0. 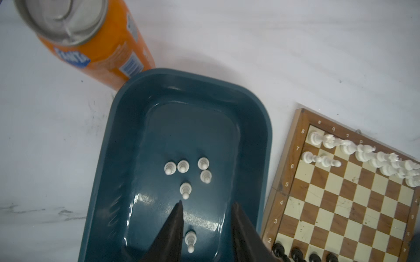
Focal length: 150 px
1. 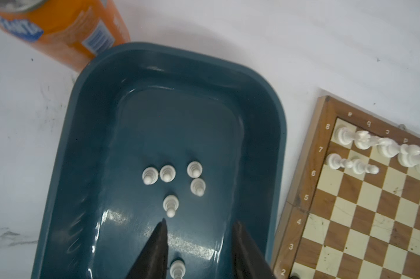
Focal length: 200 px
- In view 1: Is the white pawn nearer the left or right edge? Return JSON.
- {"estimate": "right"}
